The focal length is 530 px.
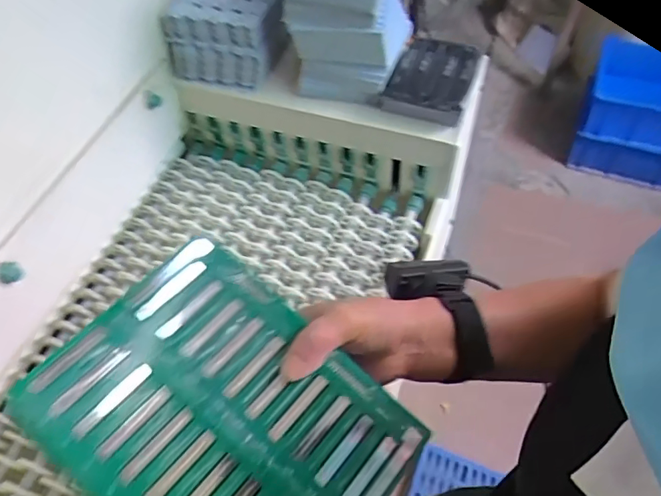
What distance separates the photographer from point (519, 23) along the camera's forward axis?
172.1cm

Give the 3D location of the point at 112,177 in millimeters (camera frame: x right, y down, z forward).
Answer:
(-318, -103, 778)

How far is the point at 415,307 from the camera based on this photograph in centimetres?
39.6

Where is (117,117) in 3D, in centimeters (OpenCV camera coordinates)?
(-28.4, -17.4, 71.2)

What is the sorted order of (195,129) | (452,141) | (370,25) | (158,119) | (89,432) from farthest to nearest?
(195,129), (158,119), (452,141), (370,25), (89,432)

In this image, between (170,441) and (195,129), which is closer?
(170,441)

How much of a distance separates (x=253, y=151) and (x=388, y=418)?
0.545m

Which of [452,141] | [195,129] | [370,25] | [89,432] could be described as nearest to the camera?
[89,432]

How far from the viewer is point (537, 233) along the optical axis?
5.455ft

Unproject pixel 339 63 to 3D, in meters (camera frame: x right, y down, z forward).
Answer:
(0.011, -0.223, 0.645)

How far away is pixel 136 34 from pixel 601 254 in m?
1.541

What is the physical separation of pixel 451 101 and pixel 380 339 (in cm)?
37.3

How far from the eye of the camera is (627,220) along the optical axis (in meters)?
1.670

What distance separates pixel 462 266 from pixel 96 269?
19.23 inches

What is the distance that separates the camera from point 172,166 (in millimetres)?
784

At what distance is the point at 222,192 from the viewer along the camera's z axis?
2.490ft

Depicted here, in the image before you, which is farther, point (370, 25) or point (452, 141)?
point (452, 141)

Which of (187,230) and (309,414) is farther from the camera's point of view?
(187,230)

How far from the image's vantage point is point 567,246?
1689 mm

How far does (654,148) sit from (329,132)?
1304mm

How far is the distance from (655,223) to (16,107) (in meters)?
1.728

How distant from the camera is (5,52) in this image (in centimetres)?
70.0

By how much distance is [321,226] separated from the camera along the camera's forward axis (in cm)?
71.1
